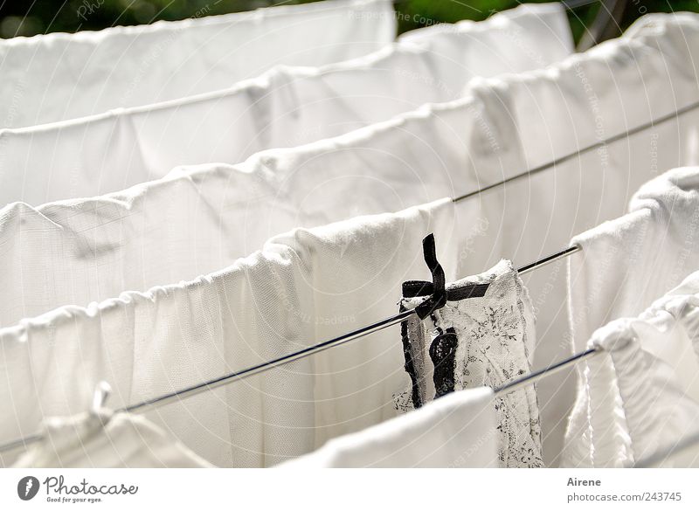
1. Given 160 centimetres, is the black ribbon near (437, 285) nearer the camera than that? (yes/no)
yes
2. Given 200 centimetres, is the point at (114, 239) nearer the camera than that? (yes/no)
yes
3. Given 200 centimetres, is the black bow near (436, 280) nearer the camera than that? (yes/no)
yes
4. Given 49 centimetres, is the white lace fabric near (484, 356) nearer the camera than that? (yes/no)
no
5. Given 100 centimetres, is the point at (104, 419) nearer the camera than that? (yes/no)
yes
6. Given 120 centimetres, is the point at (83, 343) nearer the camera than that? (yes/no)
yes
